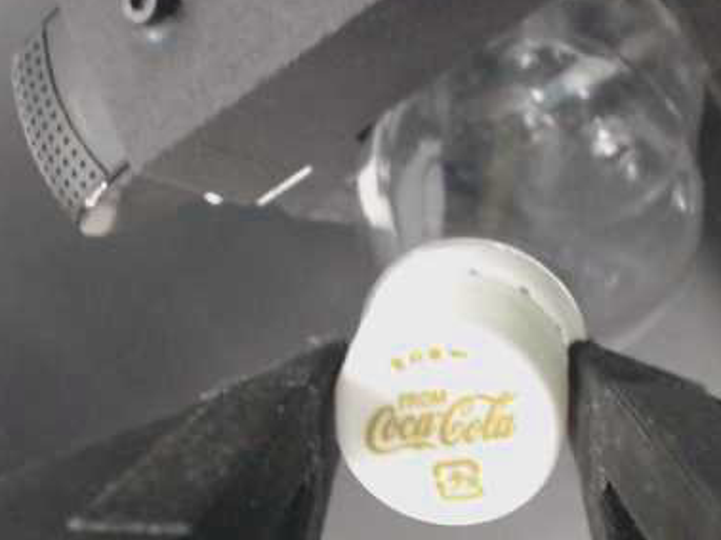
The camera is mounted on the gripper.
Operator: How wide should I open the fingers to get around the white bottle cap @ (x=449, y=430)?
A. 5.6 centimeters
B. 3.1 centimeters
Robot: B
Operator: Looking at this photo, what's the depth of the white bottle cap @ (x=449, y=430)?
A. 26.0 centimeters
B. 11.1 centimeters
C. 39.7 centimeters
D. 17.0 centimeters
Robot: D
